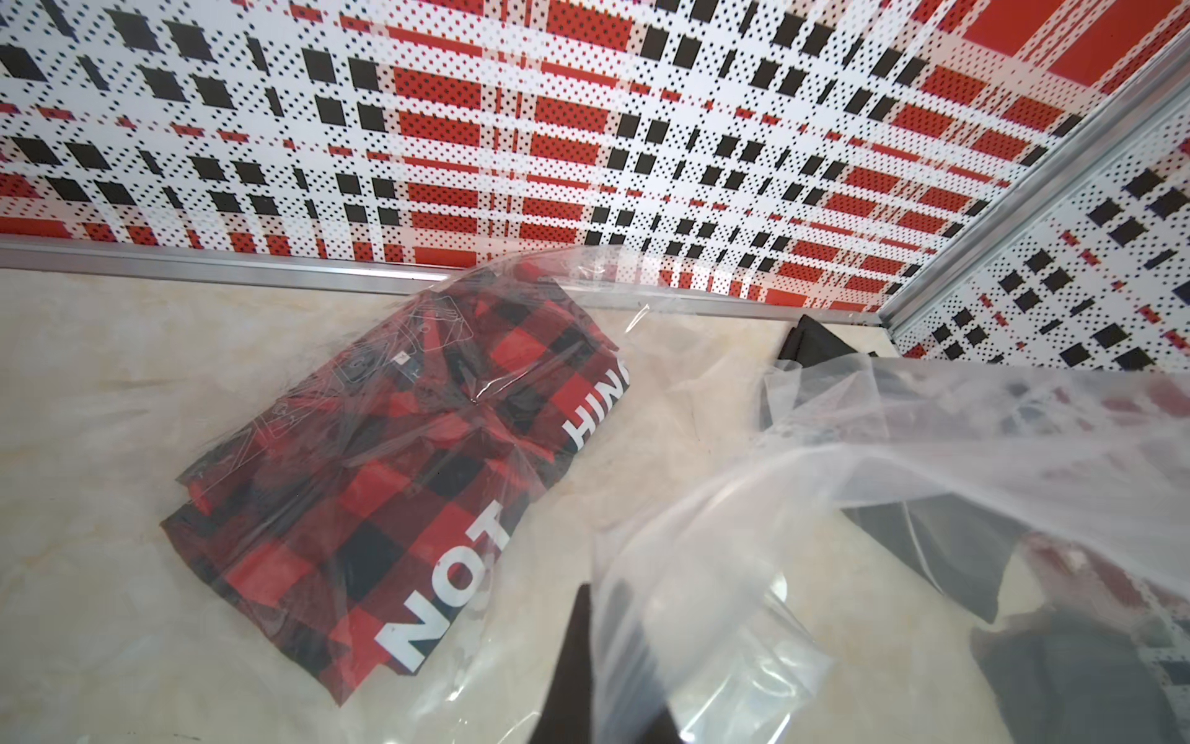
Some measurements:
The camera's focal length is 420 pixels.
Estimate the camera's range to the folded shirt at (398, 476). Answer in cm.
31.7 cm

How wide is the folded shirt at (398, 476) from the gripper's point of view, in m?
0.217 m

